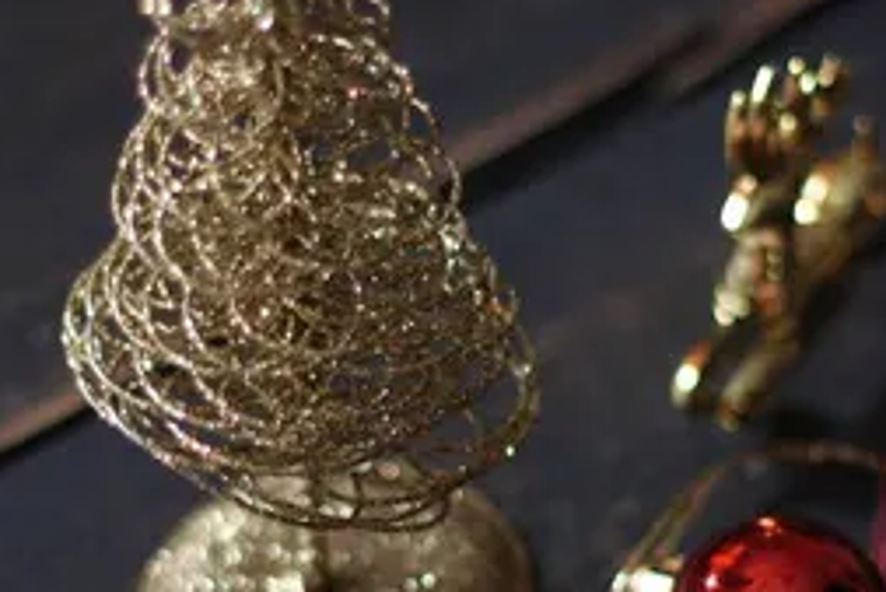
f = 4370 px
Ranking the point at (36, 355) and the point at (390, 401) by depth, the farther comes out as the point at (36, 355).
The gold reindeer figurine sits 0.52m from the camera.
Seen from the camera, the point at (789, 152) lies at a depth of 0.52m.
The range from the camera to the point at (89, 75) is 0.55m.
